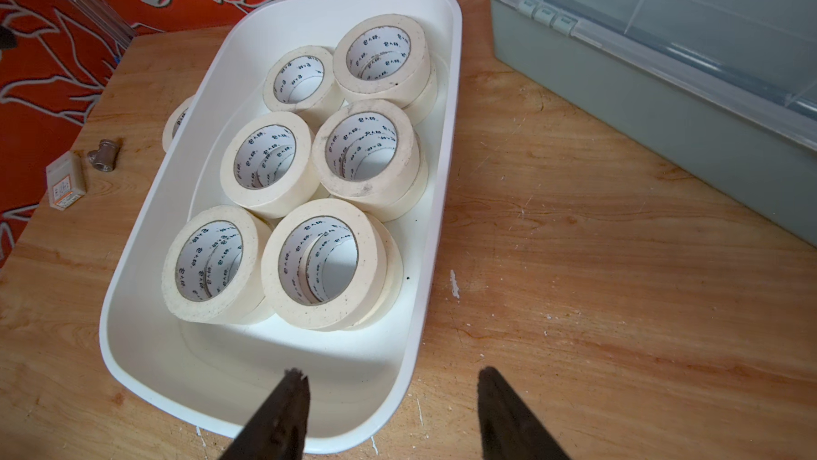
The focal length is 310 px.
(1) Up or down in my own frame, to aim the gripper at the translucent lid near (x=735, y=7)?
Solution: up
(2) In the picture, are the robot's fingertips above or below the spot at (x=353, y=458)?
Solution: above
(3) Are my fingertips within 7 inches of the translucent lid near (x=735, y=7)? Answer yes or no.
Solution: no
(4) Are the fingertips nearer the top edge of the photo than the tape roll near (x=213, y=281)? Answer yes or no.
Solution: no
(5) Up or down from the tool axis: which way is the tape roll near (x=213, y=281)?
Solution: down
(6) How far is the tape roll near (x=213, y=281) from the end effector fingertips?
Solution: 339 millimeters
